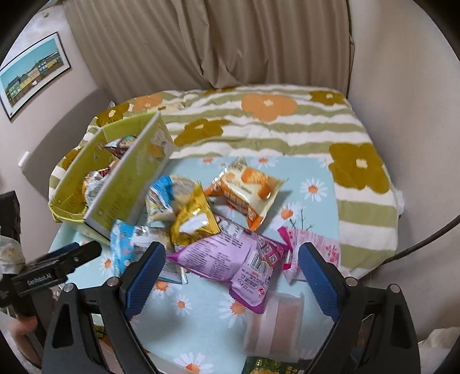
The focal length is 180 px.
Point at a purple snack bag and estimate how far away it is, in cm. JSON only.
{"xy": [238, 257], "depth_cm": 17.4}
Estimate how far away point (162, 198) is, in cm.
26.5
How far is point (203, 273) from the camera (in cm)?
18.1
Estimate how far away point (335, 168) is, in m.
0.525
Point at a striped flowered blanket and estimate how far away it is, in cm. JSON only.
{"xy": [262, 121], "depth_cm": 75.4}
